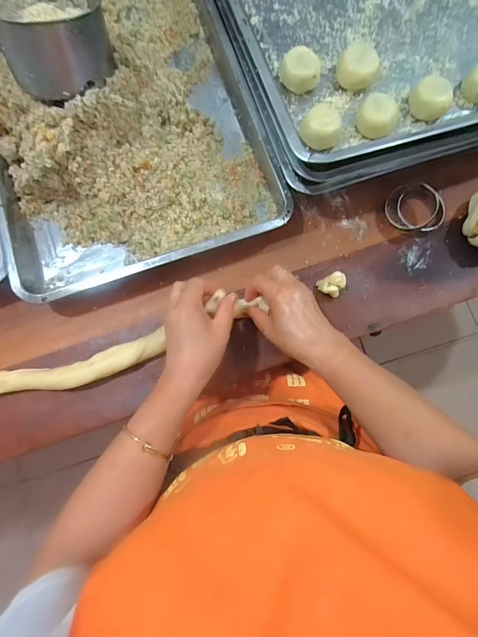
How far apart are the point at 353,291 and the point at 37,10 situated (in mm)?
576

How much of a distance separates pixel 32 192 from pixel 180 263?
24.2cm

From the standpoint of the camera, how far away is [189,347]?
346 mm

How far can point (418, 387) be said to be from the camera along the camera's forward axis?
3.716 ft

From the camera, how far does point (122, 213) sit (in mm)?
460

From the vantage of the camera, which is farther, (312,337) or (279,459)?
(312,337)

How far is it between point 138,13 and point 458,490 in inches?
30.30

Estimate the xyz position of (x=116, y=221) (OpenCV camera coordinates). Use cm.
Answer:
(-18.0, -14.3, 46.3)

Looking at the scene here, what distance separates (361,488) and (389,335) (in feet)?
3.43

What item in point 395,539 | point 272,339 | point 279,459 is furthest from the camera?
point 272,339

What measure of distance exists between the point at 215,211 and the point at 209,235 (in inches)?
1.75

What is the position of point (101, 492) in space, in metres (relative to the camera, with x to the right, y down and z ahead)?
(-0.135, 0.170, 0.307)

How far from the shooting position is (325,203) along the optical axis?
0.48 metres

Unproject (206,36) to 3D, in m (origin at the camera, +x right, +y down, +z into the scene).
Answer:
(-0.053, -0.453, 0.506)

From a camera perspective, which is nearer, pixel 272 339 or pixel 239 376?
pixel 272 339

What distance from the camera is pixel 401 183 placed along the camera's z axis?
0.46m

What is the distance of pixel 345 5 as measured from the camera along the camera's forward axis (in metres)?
0.46

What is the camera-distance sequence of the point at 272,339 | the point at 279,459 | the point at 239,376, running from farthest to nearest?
the point at 239,376
the point at 272,339
the point at 279,459

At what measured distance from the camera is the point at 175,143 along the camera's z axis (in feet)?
1.56

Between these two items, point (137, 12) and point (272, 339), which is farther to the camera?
point (137, 12)

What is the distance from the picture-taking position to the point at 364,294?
0.46 metres

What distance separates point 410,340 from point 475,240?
74.3cm

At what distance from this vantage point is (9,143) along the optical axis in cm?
46.0
